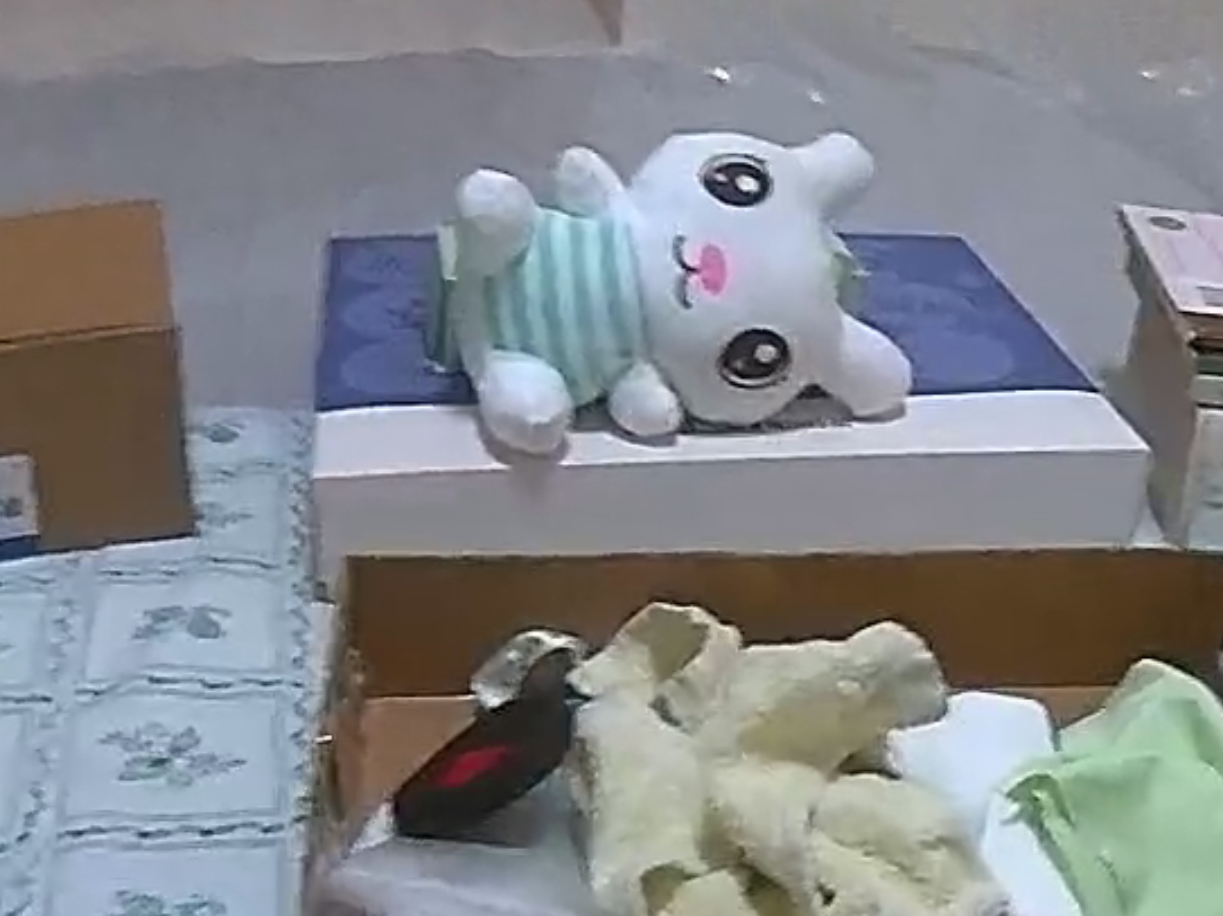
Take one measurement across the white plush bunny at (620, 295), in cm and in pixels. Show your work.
Physical size ≈ 16.7 cm
Edge pixels: (446, 318), (849, 267)
Size in pixels = sqrt((849 - 446)^2 + (318 - 267)^2) = 406 px
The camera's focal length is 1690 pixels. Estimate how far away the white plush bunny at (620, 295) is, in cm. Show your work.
Distance from the camera = focal length * physical size / size in pixels = 1690 * 16.7 / 406 = 69.5 cm
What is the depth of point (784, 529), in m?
0.700
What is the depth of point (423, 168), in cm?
107.9
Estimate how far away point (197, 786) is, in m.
0.561
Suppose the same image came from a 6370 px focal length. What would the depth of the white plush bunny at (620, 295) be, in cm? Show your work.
Distance from the camera = focal length * physical size / size in pixels = 6370 * 16.7 / 406 = 262.0 cm
